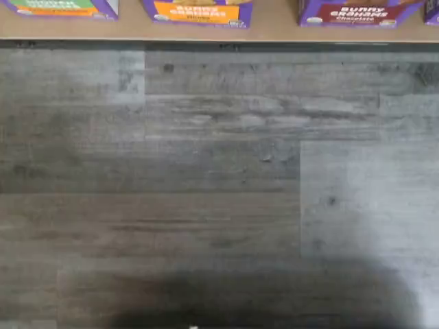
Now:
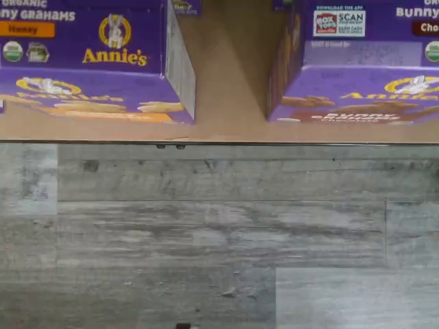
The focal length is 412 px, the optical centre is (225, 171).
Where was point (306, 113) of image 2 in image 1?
[328, 6]
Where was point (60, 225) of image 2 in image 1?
[146, 110]
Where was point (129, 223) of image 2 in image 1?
[195, 109]
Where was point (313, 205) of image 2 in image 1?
[327, 96]
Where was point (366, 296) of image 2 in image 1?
[364, 160]
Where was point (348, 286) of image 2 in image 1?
[352, 153]
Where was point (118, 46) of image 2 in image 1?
out of view
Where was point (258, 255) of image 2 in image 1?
[287, 132]
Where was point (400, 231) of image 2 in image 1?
[389, 114]
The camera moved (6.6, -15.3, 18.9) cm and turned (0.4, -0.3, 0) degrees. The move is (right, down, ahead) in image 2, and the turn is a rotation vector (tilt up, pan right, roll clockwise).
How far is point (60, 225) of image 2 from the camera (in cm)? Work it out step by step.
In image 1: (146, 110)
Lens distortion: small
Corrected for the turn = (146, 110) rotated by (-0.4, 0.3, 0) degrees = (148, 113)
Shift in y = 113 − 225 = -112 px
Pixels from centre = 113 − 171 = -58 px
Depth = (focal length × move down − pixels from centre × move ahead) ÷ shift = (412 × (-15.3) − (-58) × 18.9) ÷ (-112) = (-6303.6 − (-1096.2)) ÷ (-112) = -5207.4 ÷ (-112) = 46.5 cm
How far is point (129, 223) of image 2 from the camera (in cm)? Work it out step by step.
In image 1: (195, 109)
Lens distortion: small
Corrected for the turn = (195, 109) rotated by (-0.4, 0.3, 0) degrees = (197, 112)
Shift in y = 112 − 223 = -111 px
Pixels from centre = 112 − 171 = -59 px
Depth = (focal length × move down − pixels from centre × move ahead) ÷ shift = (412 × (-15.3) − (-59) × 18.9) ÷ (-111) = (-6303.6 − (-1115.1)) ÷ (-111) = -5188.5 ÷ (-111) = 46.7 cm
